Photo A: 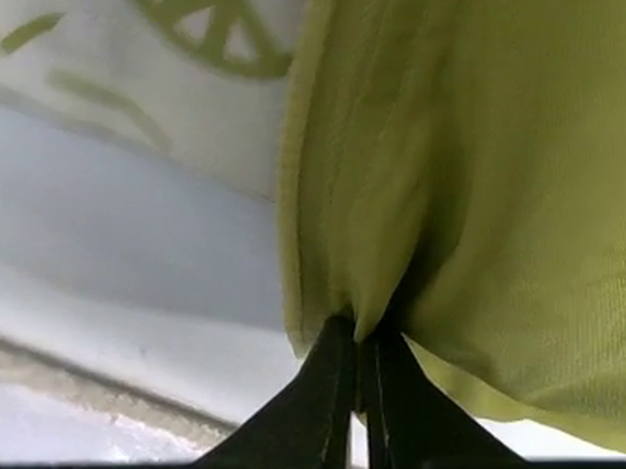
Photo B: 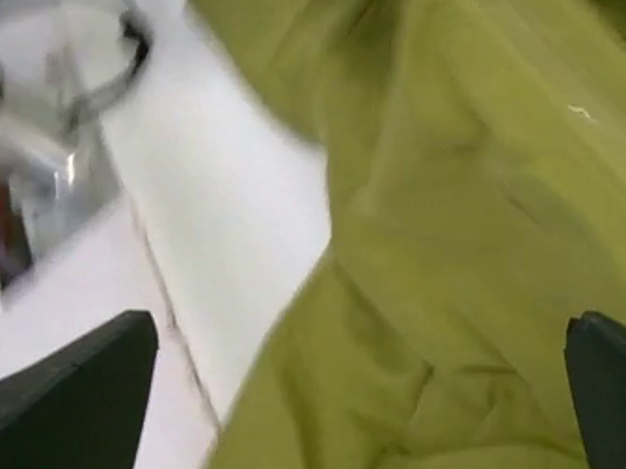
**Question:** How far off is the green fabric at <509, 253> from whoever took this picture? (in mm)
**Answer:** around 328 millimetres

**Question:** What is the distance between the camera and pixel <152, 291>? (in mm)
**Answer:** around 513 millimetres

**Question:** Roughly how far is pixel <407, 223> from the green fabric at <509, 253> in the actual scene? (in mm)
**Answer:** around 57 millimetres

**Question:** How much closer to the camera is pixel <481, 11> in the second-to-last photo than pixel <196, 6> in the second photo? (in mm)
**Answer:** 486 millimetres

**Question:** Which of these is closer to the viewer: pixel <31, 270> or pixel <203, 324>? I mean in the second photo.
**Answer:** pixel <203, 324>

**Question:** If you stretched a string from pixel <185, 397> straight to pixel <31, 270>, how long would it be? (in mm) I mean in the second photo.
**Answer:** around 200 millimetres

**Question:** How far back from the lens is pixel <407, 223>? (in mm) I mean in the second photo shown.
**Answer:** around 363 millimetres

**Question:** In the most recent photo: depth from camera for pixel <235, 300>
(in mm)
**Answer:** around 476 millimetres

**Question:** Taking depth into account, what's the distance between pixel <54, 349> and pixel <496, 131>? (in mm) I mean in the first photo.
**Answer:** around 118 millimetres

